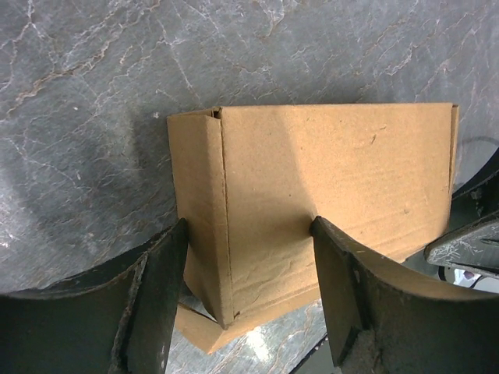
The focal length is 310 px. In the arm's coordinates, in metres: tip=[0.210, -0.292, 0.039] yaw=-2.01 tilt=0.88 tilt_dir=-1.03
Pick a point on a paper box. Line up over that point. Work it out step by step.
Paper box: at (334, 171)
Spot straight below the gripper: (249, 227)
Offset right in the image ≈ 0.037 m
Offset up in the image ≈ 0.026 m
Image right, in the arm's axes = (cos(yaw), sin(yaw)) = (cos(-2.01), sin(-2.01)) = (-0.425, -0.905)
Image up, in the arm's axes = (-sin(yaw), cos(yaw)) = (0.905, -0.425)
Move = offset right · image right + offset up · image up = 0.037 · (-0.425, -0.905) + 0.026 · (0.905, -0.425) = (0.008, -0.045) m
Target = tip + move = (0.210, -0.292) + (0.008, -0.045) = (0.218, -0.337) m
Distance to move = √(0.008² + (-0.045)²) = 0.046 m
Lined up to begin with (within 0.02 m)? 0.046 ≥ 0.02, so no
